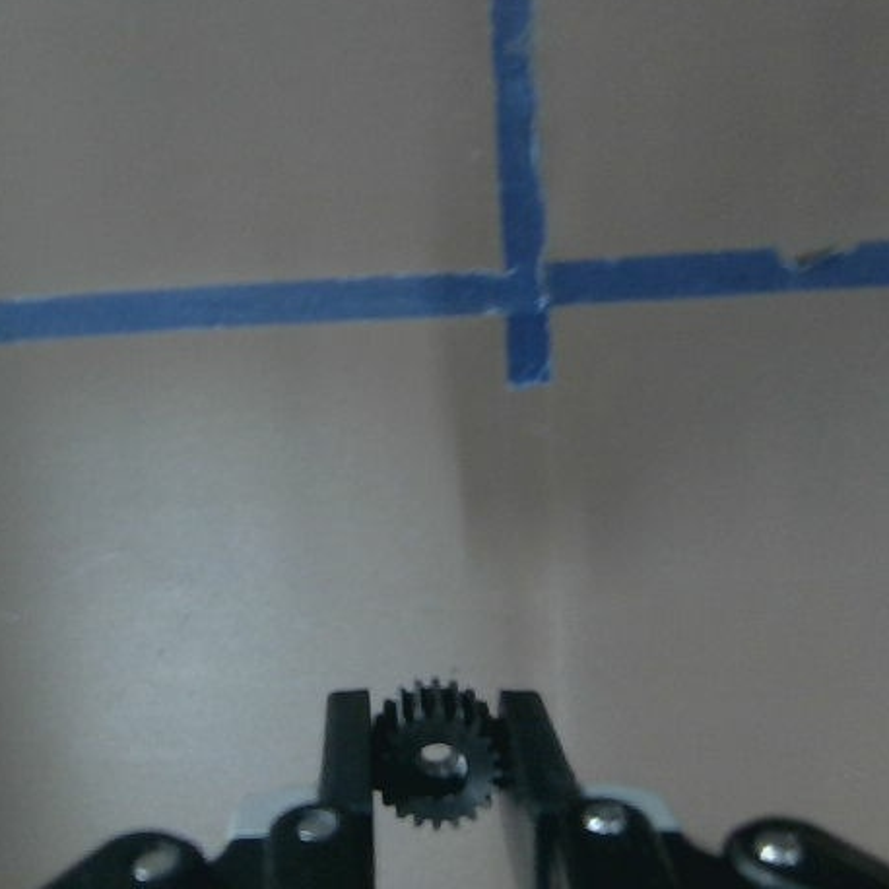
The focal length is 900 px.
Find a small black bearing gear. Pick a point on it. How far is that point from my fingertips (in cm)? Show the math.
Where the fingertips would meet: pixel (433, 748), depth ≈ 16.0 cm
Small black bearing gear: pixel (433, 734), depth ≈ 14.3 cm
Ahead = object depth - fingertip depth = 14.3 - 16.0 = -1.7 cm
Right of the fingertips ≈ -0.1 cm
Down from the fingertips ≈ -0.8 cm
Straight-line distance = √(ahead² + right² + down²) = √((-1.7)² + (-0.1)² + (-0.8)²) = 1.9 cm
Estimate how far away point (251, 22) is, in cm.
20.0
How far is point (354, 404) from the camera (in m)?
0.208
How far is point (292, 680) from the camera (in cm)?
21.9
